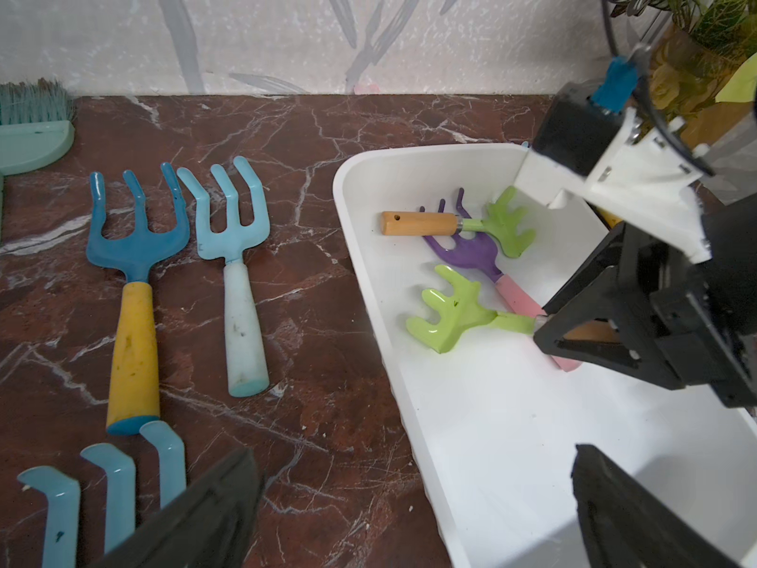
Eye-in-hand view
Tapping the yellow handle located at x=133, y=409 on its left side as the camera sees it: will that move the yellow handle located at x=133, y=409 away from the pink handle located at x=521, y=302? no
After a quarter turn to the left, which edge would the yellow handle located at x=133, y=409 be closer to, the top or bottom? bottom
With y measured upward from the image's bottom edge, which of the yellow handle located at x=133, y=409 or the pink handle located at x=521, y=302 comes first when sorting by y descending? the pink handle
If the true camera distance of the yellow handle located at x=133, y=409 were mistakenly recorded as the distance of the pink handle located at x=521, y=302, would the recorded value for the pink handle located at x=521, y=302 be too low or too high? too low
Starting from the middle of the photo, should the arm slide left or right to avoid the pink handle located at x=521, y=302? left
Sorting items by how far they are from the camera, closest first, does the yellow handle located at x=133, y=409 come after the pink handle located at x=521, y=302? no
